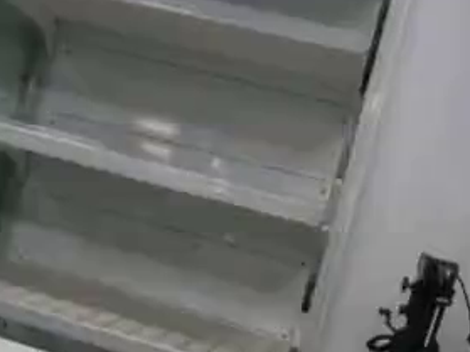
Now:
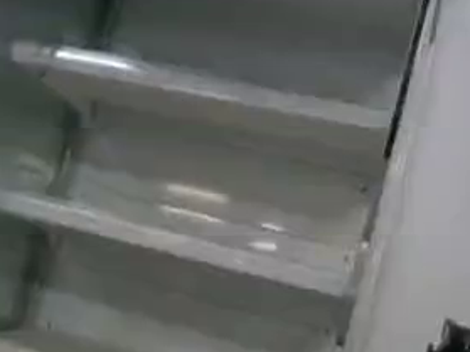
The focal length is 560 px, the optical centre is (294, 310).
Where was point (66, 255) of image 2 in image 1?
[35, 184]
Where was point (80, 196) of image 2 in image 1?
[47, 120]
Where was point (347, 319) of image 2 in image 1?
[323, 251]
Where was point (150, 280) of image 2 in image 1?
[123, 211]
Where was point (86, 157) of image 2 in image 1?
[52, 78]
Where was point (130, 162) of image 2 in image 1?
[98, 86]
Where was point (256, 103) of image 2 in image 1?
[230, 21]
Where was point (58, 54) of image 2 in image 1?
out of view
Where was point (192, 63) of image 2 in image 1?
out of view
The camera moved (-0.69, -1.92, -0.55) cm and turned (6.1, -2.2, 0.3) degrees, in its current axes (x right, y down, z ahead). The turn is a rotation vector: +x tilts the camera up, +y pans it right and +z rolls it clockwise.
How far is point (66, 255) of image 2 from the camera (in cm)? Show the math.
In image 1: (35, 184)
Lens distortion: small
With the camera's turn undone = (35, 184) rotated by (-6.1, 2.2, -0.3) degrees = (64, 248)
Parallax in y = 248 - 255 = -7 px, too small to triangulate
Depth ≈ 161.5 cm
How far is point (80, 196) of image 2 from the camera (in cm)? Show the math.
In image 1: (47, 120)
Lens distortion: small
With the camera's turn undone = (47, 120) rotated by (-6.1, 2.2, -0.3) degrees = (78, 188)
Parallax in y = 188 - 196 = -8 px, too small to triangulate
Depth ≈ 162.0 cm
